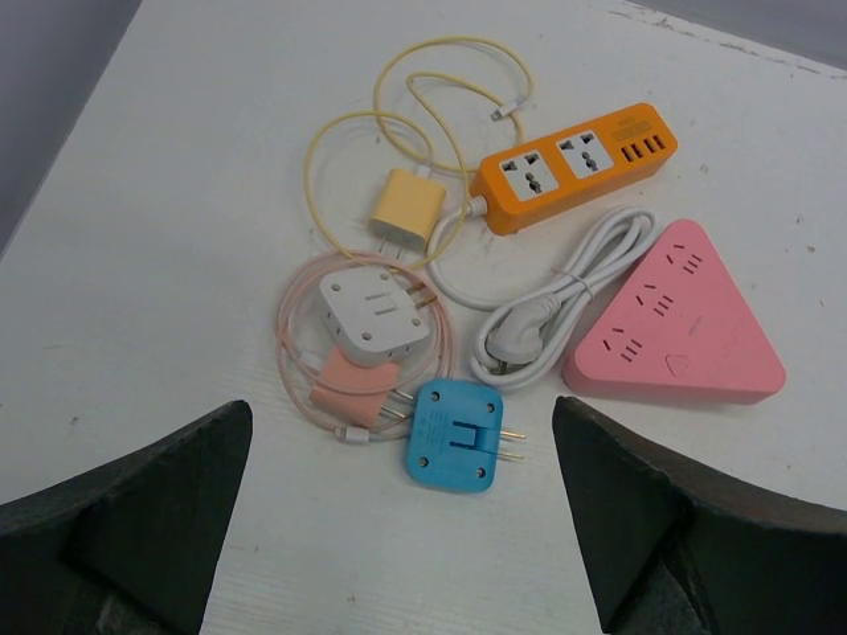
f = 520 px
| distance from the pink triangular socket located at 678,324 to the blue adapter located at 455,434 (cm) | 16.1 |
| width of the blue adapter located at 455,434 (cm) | 5.4 |
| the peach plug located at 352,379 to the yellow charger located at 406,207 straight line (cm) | 12.1 |
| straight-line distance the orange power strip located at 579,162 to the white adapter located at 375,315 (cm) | 18.8 |
